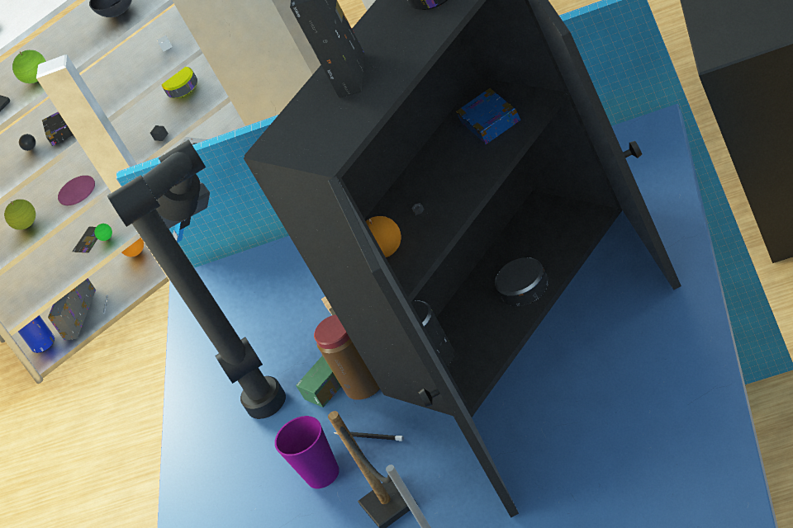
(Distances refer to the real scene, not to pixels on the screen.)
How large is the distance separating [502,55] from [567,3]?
6.706 feet

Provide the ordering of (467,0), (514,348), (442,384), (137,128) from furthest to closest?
(137,128) → (514,348) → (467,0) → (442,384)

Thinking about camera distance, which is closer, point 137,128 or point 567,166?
point 567,166

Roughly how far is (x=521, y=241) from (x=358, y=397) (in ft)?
1.30

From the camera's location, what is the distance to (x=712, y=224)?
407.9 centimetres

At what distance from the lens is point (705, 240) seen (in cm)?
353.1

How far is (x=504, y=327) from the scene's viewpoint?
3.55 metres

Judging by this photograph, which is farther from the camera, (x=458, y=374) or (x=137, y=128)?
(x=137, y=128)

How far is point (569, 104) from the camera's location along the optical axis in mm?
3501

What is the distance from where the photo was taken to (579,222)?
366.3 cm

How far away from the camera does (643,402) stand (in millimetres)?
3334

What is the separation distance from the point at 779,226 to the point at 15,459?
1871 mm

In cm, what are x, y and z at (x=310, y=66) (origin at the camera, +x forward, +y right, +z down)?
(470.6, -18.8, -43.0)

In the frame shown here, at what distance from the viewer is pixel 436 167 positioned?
3.47 meters

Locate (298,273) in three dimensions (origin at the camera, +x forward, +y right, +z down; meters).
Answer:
(3.878, -0.175, 0.017)

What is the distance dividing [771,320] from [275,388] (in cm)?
113.1

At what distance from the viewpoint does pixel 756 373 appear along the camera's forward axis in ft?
14.27
